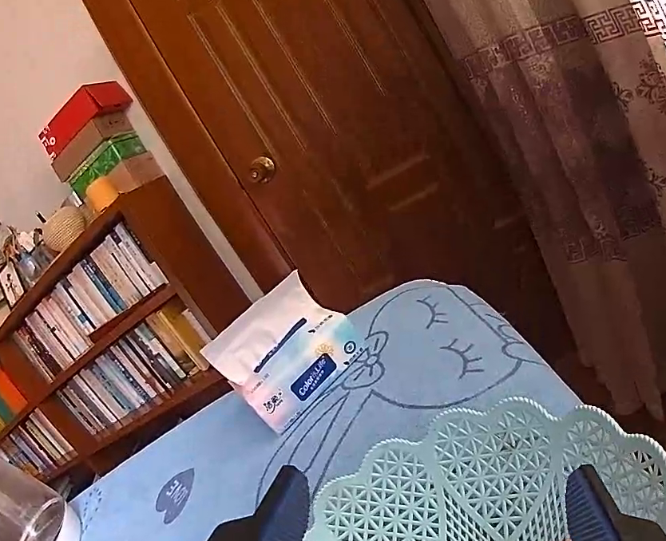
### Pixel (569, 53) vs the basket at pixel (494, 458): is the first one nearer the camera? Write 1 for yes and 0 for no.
0

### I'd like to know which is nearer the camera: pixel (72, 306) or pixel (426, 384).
Pixel (426, 384)

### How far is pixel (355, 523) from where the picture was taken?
251 millimeters

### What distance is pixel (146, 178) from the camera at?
1283 millimeters

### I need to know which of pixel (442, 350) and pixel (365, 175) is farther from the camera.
Pixel (365, 175)

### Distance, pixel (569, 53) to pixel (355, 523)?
771 millimeters

